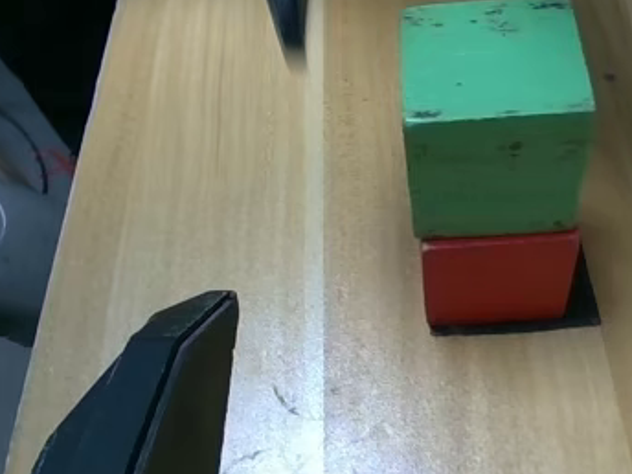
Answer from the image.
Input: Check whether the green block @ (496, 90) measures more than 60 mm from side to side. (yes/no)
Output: no
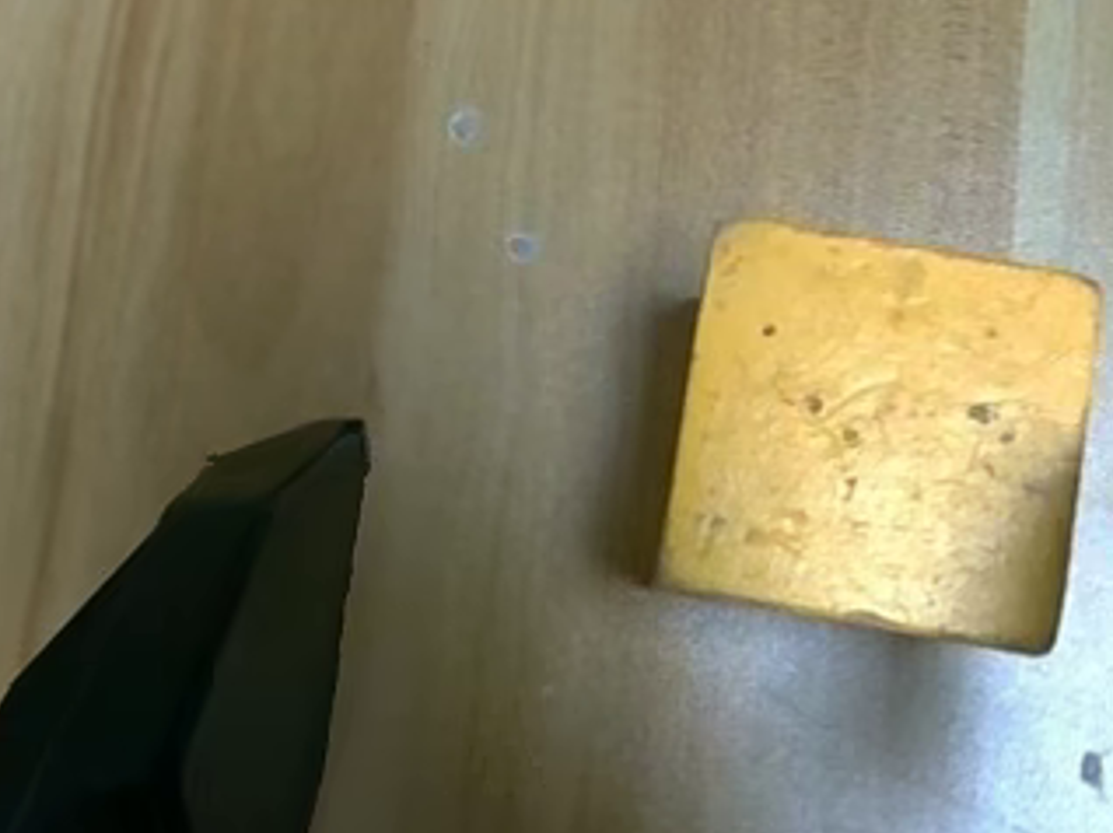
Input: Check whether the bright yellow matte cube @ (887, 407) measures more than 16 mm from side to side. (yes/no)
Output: yes
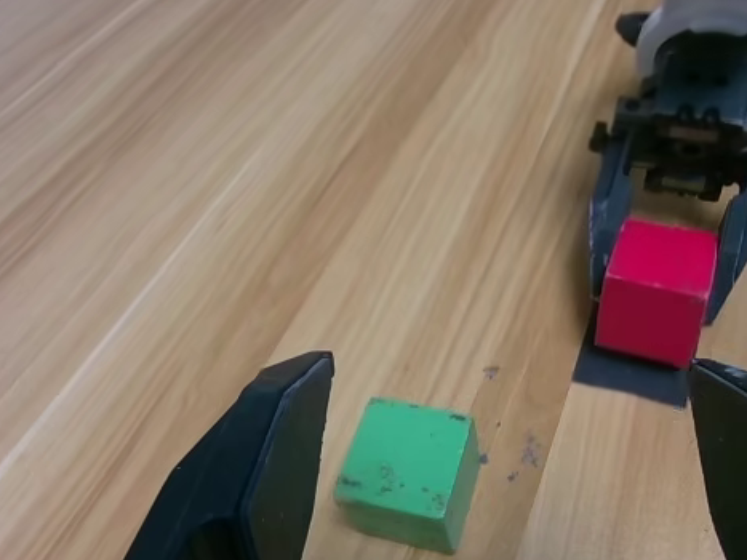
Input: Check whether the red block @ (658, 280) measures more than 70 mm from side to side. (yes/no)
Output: no
